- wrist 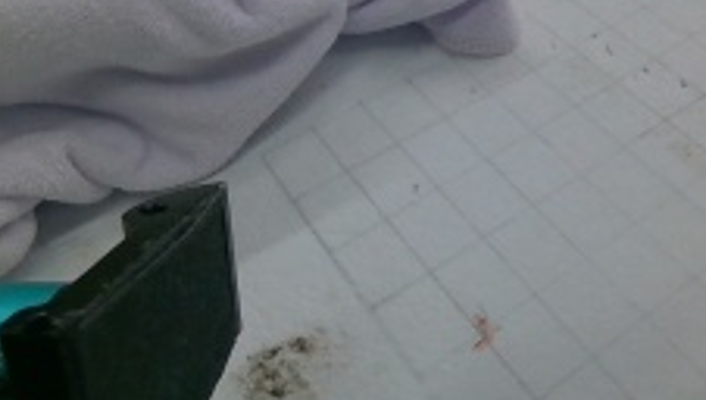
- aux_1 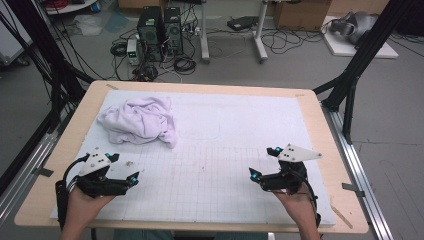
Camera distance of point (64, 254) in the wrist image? 0.219 m.
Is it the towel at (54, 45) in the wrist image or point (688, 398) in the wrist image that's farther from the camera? The towel at (54, 45) in the wrist image.
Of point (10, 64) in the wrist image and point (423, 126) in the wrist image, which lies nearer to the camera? Point (10, 64) in the wrist image.
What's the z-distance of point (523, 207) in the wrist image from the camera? 0.206 m.
